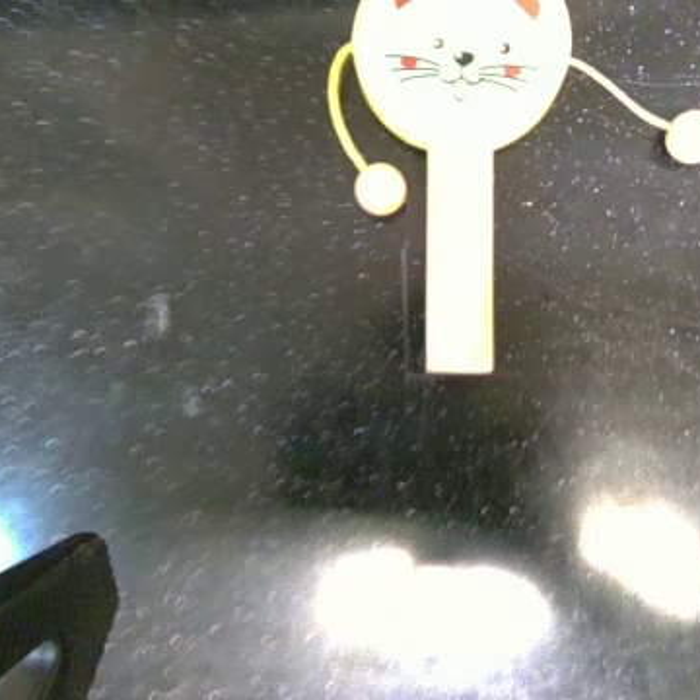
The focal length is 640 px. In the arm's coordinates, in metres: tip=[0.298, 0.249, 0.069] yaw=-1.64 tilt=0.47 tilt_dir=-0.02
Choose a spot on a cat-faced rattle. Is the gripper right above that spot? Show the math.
Cat-faced rattle: pixel (457, 175)
Going straight down, the gripper lands at: (422, 475)
Error right in the image ≈ 0.007 m
Error up in the image ≈ 0.071 m
Image right, in the arm's axes = (cos(yaw), sin(yaw)) = (cos(-1.64), sin(-1.64)) = (-0.069, -0.998)
Image up, in the arm's axes = (-sin(yaw), cos(yaw)) = (0.998, -0.069)
Move = error right * image right + error up * image up = 0.007 * (-0.069, -0.998) + 0.071 * (0.998, -0.069) = (0.070, -0.012) m
New position = tip + move = (0.298, 0.249) + (0.070, -0.012) = (0.368, 0.237) m
Length of the move = sqrt(0.070^2 + (-0.012)^2) = 0.071 m
Lined up (within 0.02 m)? 0.071 >= 0.02, so no
